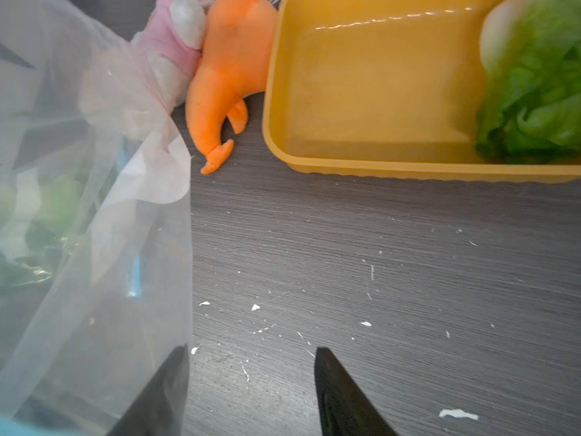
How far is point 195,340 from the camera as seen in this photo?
32.3 cm

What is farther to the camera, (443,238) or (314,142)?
(314,142)

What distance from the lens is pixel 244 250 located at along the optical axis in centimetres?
33.6

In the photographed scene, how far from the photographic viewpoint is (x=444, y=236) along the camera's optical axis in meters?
0.304

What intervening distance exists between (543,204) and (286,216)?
10.82 inches

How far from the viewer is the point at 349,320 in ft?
0.991

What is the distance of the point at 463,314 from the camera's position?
0.288 m

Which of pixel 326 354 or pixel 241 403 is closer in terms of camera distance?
pixel 326 354

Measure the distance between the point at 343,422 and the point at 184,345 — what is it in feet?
1.058

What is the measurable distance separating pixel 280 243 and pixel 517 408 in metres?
0.279

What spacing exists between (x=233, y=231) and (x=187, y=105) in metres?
0.177

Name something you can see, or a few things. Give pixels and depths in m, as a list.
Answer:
- table (413, 264): 0.304 m

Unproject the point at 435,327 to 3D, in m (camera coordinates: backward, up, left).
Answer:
(-0.289, -0.111, -0.155)

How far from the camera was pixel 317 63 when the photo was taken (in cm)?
36.5

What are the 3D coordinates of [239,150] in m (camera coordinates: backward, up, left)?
(-0.364, 0.095, 0.080)

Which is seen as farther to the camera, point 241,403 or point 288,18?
point 288,18

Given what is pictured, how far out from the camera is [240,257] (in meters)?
0.335

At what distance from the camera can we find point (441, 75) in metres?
0.333
